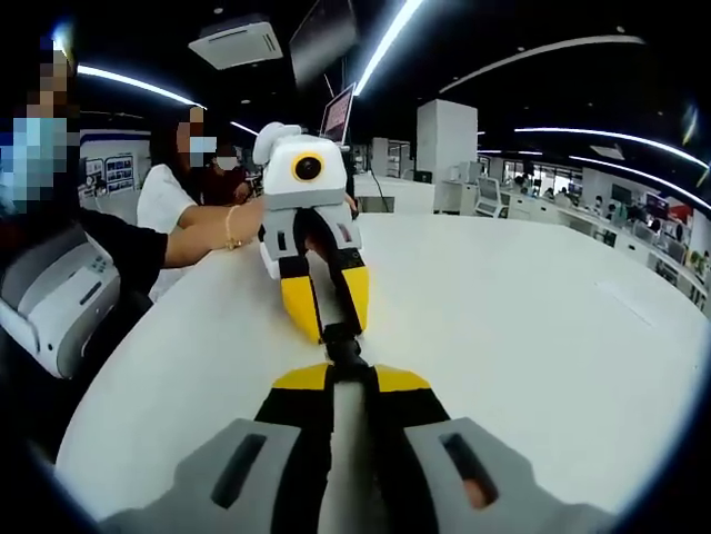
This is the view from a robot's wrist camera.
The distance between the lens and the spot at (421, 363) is five inches.
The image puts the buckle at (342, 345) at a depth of six inches.
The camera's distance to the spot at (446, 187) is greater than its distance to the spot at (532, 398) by one hundred sixty-five inches.
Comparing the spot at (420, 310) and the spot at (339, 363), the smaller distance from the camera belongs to the spot at (339, 363).
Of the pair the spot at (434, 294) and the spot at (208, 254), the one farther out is the spot at (208, 254).
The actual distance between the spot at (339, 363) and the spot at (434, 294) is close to five inches.
